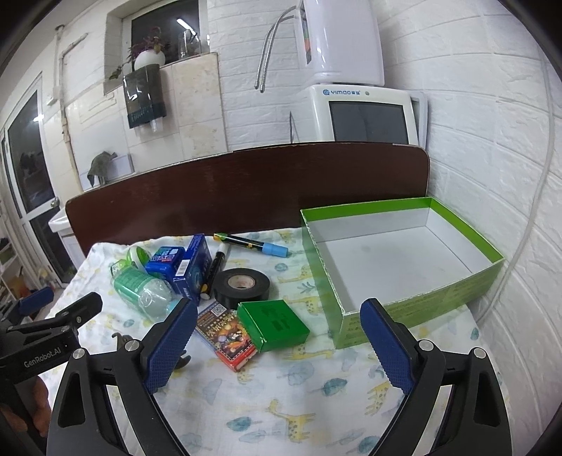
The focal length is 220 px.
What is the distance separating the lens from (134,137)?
72.5 centimetres

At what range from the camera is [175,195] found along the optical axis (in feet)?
1.170

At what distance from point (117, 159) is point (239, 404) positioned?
1068 millimetres

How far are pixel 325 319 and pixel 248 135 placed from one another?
0.770 metres

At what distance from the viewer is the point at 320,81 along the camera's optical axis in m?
0.346

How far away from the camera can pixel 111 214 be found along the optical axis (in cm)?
36.9

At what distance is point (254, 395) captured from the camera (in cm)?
17.4

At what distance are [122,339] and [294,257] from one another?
292mm

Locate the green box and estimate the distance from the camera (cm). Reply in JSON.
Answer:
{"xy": [404, 260], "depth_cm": 31.6}

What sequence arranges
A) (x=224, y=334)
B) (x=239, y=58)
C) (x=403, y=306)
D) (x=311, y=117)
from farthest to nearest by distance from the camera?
(x=239, y=58)
(x=311, y=117)
(x=224, y=334)
(x=403, y=306)

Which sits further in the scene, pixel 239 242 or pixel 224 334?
pixel 239 242

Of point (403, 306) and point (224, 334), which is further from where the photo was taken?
point (224, 334)

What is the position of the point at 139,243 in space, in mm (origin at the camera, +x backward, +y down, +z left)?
(-388, 7, 294)

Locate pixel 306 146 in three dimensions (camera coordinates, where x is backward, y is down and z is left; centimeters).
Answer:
(-32.0, -14.9, -4.2)

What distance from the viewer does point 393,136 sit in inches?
13.70

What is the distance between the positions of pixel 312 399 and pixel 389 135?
1.445 feet

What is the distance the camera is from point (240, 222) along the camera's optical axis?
15.27 inches

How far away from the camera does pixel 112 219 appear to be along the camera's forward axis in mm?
375
